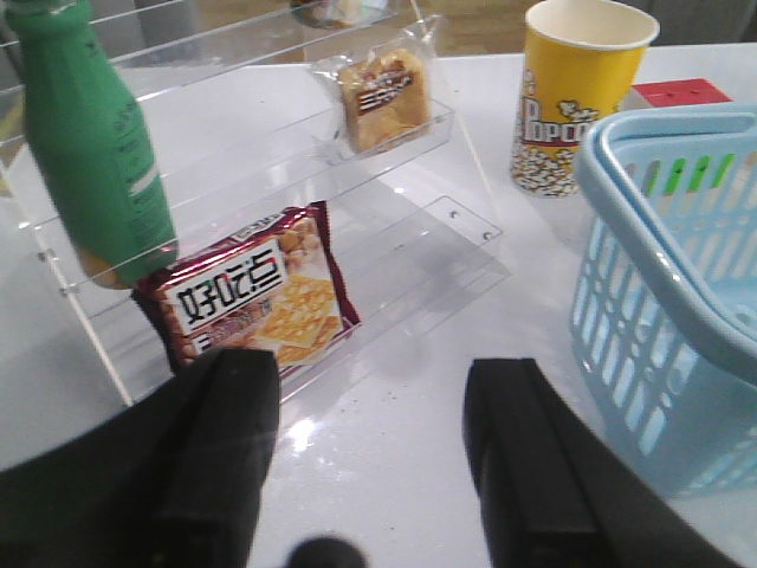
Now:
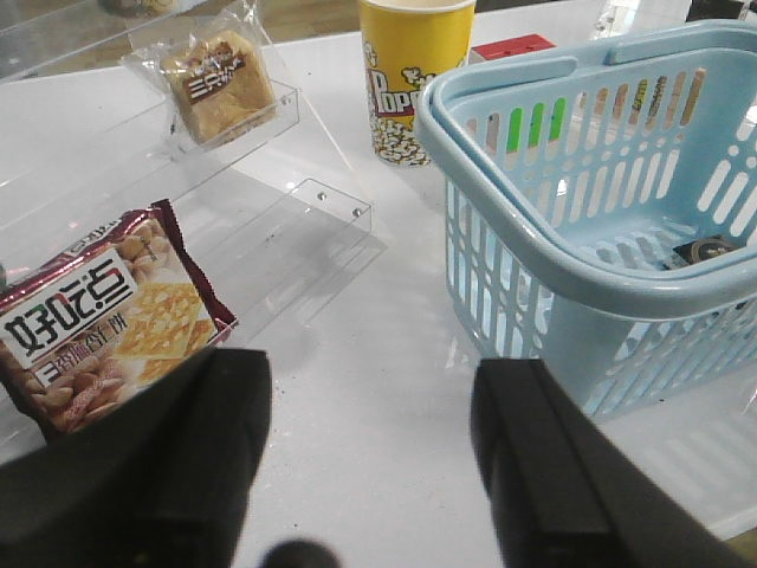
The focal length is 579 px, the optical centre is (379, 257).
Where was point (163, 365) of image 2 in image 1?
[293, 351]
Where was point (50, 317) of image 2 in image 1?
[213, 293]
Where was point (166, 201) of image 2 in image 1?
[323, 203]
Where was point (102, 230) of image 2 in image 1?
[266, 221]
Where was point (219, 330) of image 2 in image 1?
[345, 329]
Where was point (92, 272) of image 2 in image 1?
[254, 258]
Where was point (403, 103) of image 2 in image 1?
[553, 134]
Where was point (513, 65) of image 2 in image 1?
[687, 115]
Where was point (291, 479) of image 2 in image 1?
[394, 482]
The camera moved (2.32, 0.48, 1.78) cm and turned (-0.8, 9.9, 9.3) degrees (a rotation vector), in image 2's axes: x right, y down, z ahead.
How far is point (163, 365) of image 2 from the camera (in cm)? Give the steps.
In image 1: (293, 351)
Lens distortion: small
Corrected for the turn = (293, 351) rotated by (0.8, -9.9, -9.3) degrees = (204, 368)
Shift in x = 204 - 163 = 41 px
Pixels from centre = 204 - 379 = -175 px
Depth = (focal length · move right - pixels from centre · move ahead) / shift = (579 · 2.32 - (-175) · 1.78) / 41 = (1343.28 - (-311.5)) / 41 = 1654.78 / 41 = 40.4 cm
